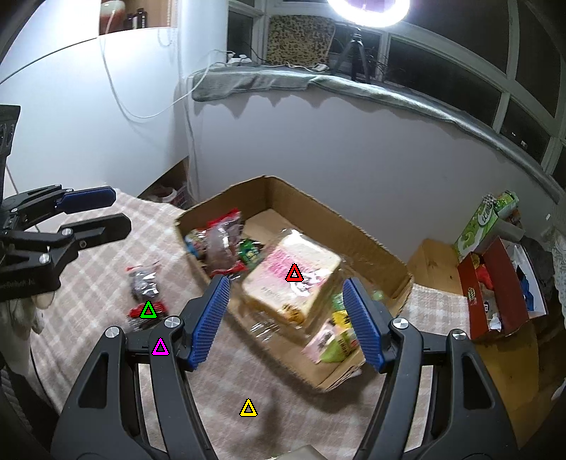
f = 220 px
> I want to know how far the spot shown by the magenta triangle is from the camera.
5.7 cm.
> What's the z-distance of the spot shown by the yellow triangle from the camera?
15.5 cm.
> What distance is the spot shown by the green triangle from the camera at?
20.6 cm.
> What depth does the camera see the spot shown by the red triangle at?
23.3 cm.
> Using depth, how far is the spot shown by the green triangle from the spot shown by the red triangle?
17.9 cm.
